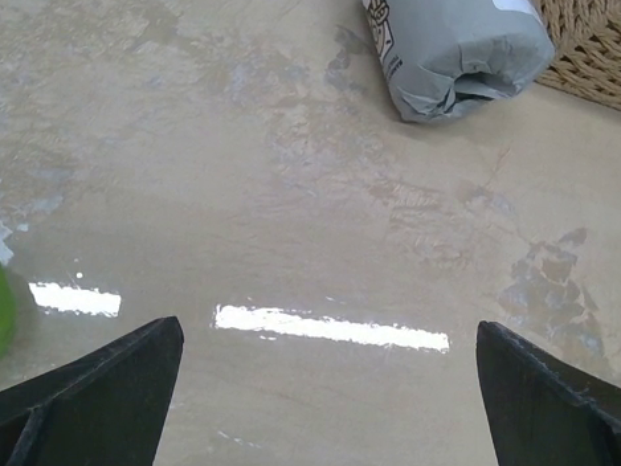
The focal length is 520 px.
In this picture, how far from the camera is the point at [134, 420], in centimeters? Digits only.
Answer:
11.9
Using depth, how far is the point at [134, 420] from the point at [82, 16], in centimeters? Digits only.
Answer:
31.4
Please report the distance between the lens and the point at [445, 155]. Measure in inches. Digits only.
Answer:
15.8
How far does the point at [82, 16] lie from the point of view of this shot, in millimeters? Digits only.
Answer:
350
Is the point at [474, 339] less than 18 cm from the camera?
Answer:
no
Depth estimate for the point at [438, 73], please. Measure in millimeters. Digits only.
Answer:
338
